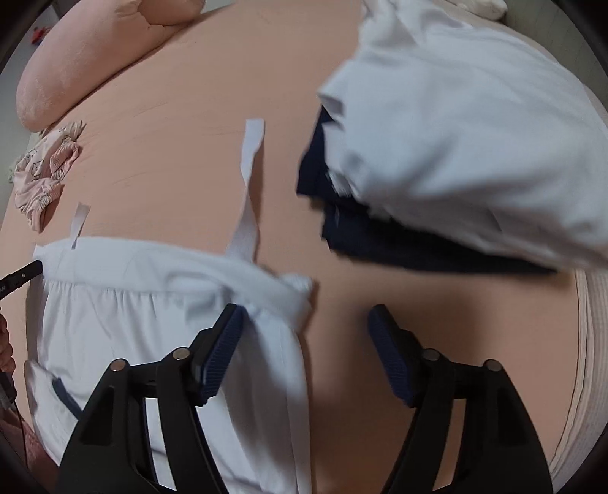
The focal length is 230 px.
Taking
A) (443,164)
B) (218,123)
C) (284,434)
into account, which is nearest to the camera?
(443,164)

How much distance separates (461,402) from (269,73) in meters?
0.350

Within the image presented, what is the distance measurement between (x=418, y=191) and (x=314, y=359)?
0.099 meters

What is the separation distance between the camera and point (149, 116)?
0.223 meters

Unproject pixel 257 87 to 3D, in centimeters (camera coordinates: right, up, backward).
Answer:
(-4.8, 17.3, -20.5)

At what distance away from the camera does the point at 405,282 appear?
12.6 cm

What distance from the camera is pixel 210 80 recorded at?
228 mm

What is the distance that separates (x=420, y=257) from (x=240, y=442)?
0.503 ft

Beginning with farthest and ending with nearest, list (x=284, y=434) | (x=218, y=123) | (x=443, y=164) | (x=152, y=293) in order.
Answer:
1. (x=218, y=123)
2. (x=152, y=293)
3. (x=284, y=434)
4. (x=443, y=164)

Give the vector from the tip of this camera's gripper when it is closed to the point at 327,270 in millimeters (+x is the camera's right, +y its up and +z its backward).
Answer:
(14, 24, -5)

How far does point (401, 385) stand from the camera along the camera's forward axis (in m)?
0.067

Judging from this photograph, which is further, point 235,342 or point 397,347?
point 235,342

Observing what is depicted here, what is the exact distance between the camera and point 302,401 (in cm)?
10.9

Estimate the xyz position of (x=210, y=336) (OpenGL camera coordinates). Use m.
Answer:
(-0.038, -0.036, -0.087)

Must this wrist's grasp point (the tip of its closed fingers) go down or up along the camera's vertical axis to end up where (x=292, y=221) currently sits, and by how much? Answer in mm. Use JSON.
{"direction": "up", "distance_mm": 54}

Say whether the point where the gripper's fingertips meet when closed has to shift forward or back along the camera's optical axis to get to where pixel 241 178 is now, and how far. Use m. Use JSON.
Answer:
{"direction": "forward", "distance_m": 0.035}

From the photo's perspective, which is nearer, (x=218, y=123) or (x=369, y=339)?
(x=369, y=339)

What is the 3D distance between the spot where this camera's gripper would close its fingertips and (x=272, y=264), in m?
0.035

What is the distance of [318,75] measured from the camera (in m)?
0.202

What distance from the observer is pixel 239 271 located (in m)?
0.121

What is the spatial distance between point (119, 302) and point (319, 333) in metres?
0.149

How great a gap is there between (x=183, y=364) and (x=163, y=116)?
282mm

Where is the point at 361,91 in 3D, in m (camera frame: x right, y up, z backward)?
(0.021, 0.057, -0.069)

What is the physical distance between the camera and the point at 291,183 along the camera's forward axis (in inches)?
6.16

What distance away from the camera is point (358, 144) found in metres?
0.071

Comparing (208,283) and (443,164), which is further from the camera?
(208,283)

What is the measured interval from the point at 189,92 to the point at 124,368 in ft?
1.003
